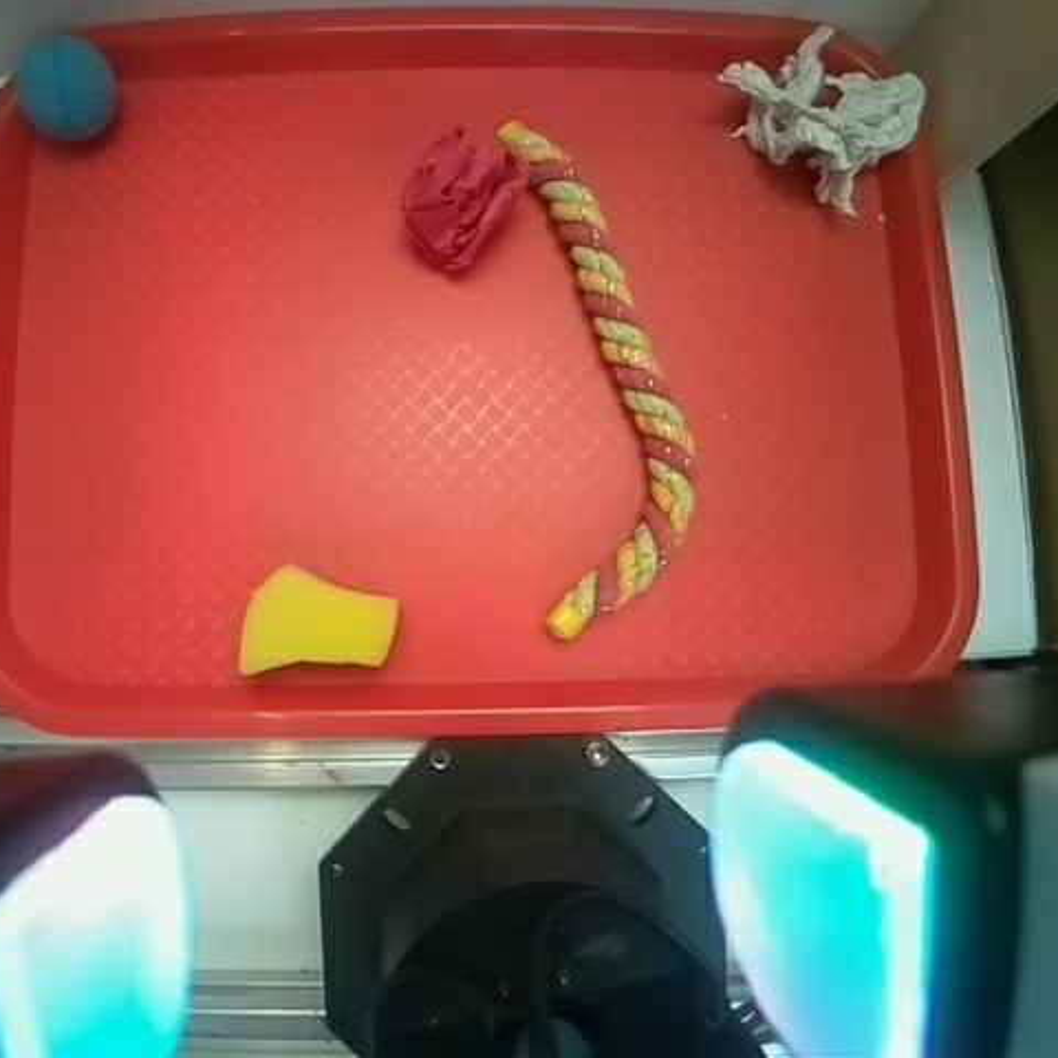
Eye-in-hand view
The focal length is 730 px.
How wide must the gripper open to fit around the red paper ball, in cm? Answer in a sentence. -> I'd put it at 4.0 centimetres.
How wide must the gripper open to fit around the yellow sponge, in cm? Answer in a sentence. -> I'd put it at 3.4 centimetres.
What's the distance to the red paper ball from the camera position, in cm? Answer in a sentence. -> It's roughly 28.5 centimetres from the lens.
